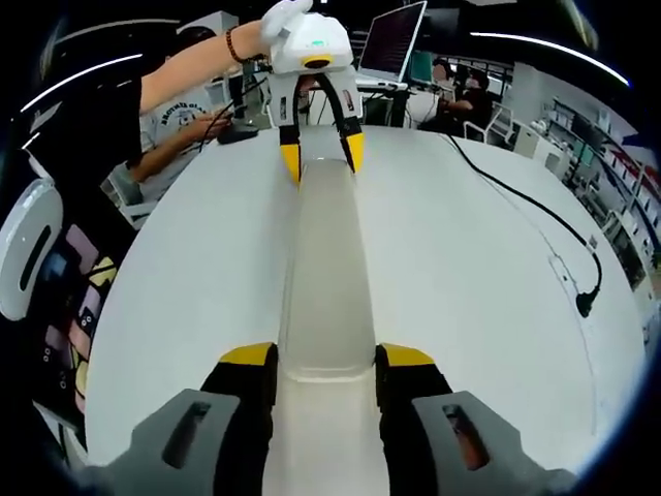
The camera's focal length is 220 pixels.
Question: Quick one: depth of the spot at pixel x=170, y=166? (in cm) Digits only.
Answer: 54.4

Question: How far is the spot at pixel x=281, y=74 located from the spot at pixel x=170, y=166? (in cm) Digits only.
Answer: 60.8

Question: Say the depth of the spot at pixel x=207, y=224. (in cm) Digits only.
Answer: 22.2

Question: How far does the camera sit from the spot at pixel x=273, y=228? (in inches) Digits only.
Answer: 8.5

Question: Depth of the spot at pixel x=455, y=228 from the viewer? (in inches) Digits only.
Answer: 8.7

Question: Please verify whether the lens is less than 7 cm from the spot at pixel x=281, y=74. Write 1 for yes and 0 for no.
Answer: 0

